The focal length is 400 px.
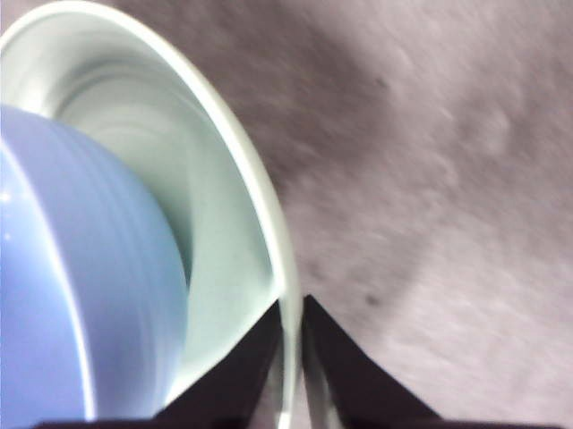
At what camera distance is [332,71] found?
0.15 metres

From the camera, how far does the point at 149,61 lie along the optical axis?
5.24 inches

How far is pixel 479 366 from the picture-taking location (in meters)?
0.15

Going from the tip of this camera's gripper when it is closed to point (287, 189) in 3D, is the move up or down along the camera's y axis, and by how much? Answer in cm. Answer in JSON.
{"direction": "up", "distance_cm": 3.9}

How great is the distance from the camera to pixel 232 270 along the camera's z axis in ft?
0.46

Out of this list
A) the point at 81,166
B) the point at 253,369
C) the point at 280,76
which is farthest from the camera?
the point at 280,76

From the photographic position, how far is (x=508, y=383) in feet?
0.48

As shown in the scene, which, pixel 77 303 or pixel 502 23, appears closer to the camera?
pixel 77 303

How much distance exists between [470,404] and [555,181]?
8.8 cm

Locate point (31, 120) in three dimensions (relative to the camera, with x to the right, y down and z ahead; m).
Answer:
(-0.071, -0.025, 0.110)

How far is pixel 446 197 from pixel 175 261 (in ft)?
0.31

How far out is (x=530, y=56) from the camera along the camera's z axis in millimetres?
125

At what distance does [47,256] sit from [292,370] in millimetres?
112

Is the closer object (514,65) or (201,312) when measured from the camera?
(514,65)

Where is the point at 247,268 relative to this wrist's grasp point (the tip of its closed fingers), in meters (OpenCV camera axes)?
(-0.017, -0.011, 0.013)

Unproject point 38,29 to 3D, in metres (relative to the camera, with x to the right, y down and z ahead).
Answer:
(-0.091, -0.066, 0.144)

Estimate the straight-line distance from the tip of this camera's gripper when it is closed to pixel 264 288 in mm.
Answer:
16

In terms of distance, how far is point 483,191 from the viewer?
0.14 m

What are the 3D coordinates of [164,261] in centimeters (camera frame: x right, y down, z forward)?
(-4.0, 1.5, 12.6)

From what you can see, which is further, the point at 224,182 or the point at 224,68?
the point at 224,68

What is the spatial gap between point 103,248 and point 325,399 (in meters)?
0.07

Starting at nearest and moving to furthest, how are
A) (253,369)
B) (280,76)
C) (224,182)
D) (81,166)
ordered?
(253,369) < (81,166) < (224,182) < (280,76)

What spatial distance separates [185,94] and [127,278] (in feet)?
0.20

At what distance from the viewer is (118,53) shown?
14.0 centimetres

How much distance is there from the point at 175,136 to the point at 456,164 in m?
0.10

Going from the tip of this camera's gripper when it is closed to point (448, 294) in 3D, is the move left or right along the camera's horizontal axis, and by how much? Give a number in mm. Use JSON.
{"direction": "right", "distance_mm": 56}

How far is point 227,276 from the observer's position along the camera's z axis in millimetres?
141
